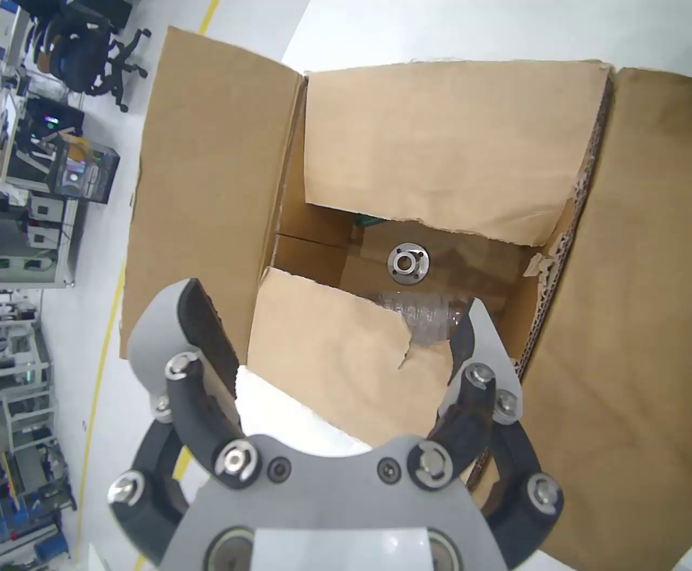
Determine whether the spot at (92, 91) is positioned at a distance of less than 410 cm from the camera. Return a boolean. true
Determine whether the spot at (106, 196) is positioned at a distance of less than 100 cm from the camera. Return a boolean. false
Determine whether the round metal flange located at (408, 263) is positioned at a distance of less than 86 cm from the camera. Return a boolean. true
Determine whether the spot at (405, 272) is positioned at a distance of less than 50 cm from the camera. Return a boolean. true
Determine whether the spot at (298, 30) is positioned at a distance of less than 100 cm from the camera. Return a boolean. true
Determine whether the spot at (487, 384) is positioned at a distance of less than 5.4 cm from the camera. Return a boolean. false
